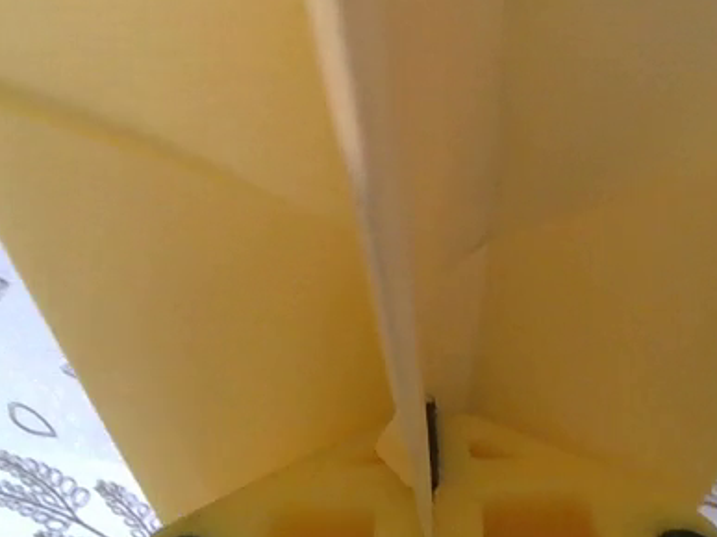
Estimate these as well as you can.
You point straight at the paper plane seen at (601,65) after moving 2.1 cm to the right and 4.7 cm up.
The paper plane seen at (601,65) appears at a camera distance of 8.7 cm.
